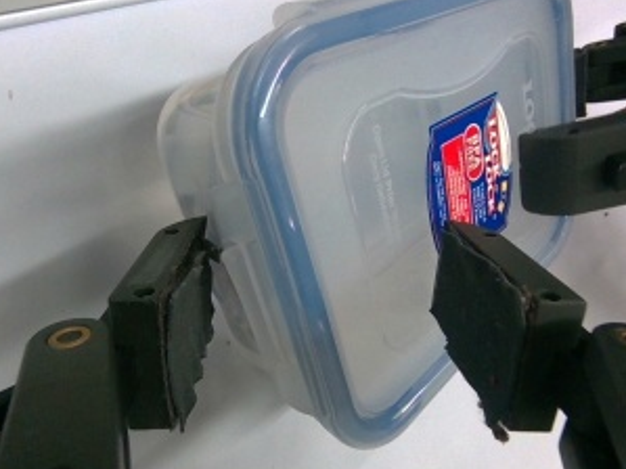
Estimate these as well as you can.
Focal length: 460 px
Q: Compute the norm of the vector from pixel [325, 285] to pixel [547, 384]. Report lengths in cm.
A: About 4 centimetres.
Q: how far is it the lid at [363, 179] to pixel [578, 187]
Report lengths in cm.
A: Somewhere around 6 centimetres.
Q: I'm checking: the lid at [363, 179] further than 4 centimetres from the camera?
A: yes
